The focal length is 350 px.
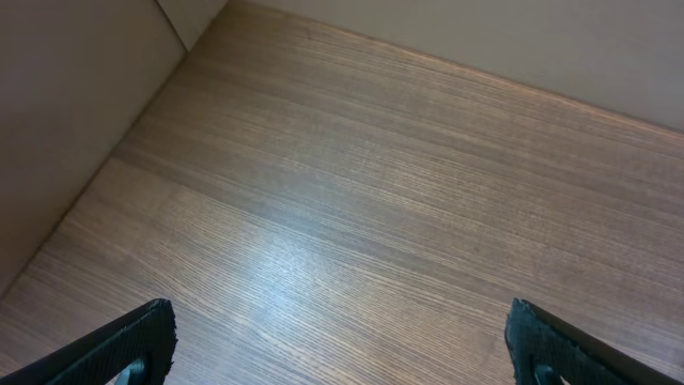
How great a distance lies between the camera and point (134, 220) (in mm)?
387

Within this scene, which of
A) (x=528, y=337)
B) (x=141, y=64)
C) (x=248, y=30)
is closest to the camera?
(x=528, y=337)

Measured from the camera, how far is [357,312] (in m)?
0.33

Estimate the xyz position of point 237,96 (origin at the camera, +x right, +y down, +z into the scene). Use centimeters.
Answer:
(-13.4, -12.3, 43.9)

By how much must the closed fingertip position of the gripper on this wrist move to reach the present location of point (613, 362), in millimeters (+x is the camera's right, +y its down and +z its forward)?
(49, -4, -34)

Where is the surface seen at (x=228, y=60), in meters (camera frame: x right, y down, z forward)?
(-0.154, -0.179, 0.464)

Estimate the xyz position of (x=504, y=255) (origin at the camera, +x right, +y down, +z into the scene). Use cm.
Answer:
(15.9, 6.0, 33.9)

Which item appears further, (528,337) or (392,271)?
(392,271)

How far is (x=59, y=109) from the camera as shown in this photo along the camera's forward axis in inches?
13.88

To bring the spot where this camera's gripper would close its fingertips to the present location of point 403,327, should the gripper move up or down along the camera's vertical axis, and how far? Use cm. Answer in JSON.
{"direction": "down", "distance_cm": 9.1}

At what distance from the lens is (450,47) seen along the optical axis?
16.29 inches

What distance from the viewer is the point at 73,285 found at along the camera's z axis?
0.37 m

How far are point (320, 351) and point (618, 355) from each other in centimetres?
29.2

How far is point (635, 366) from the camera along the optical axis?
0.197 ft

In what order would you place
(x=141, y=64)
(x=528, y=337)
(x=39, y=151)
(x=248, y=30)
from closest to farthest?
(x=528, y=337), (x=39, y=151), (x=141, y=64), (x=248, y=30)

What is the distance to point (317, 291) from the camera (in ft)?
1.12

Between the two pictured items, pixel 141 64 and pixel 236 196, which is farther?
pixel 141 64

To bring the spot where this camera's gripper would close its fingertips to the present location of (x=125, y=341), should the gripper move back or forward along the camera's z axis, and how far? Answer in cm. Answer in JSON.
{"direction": "back", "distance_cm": 2.1}

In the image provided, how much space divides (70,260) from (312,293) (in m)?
0.27

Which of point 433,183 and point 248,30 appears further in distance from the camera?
point 248,30

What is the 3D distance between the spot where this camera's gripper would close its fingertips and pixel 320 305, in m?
0.25

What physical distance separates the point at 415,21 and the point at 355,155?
174mm

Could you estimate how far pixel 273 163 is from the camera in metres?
0.40

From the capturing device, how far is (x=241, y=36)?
477mm

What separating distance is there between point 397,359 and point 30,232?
40.5 cm

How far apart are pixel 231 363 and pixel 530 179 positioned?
0.35 meters

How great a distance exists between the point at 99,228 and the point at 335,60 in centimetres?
34.3
